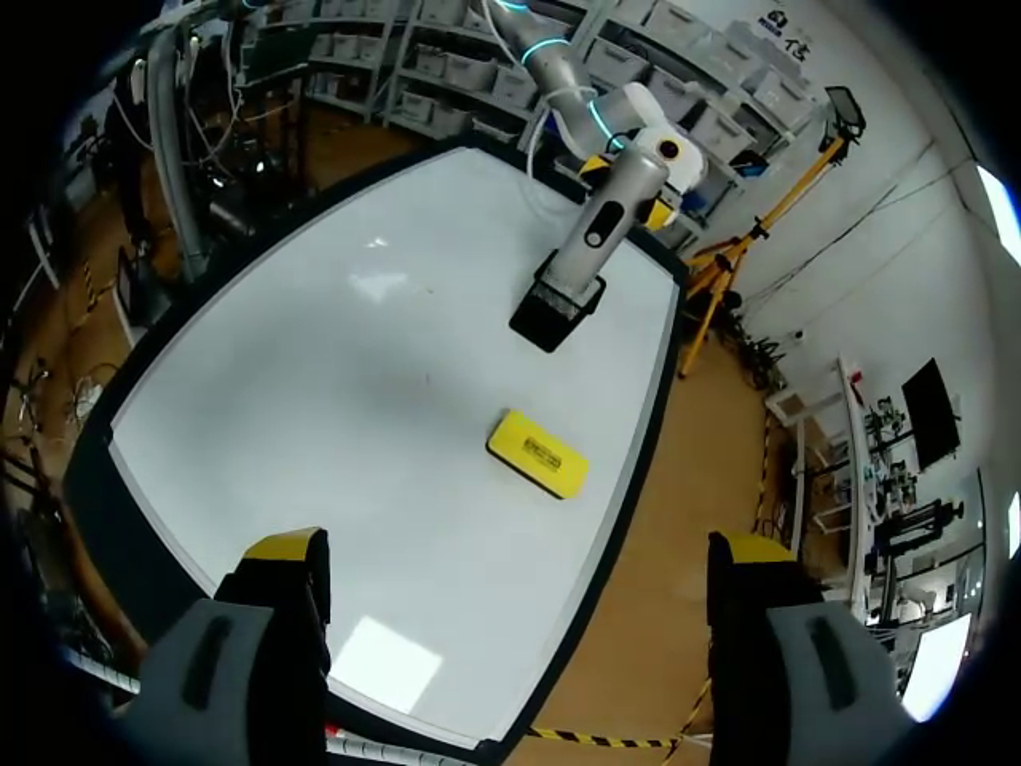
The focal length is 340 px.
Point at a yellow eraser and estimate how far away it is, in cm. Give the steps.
Position in the image: (519, 439)
Edge pixels: (496, 426), (581, 484)
Span in pixels = √((581 - 496)² + (484 - 426)²) = 103 px
Actual span ≈ 11.0 cm
Distance from the camera = focal length · actual span / span in pixels = 340 · 11.0 / 103 = 36.3 cm
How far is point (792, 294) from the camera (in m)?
1.81
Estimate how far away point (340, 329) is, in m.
0.35
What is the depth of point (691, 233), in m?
1.64
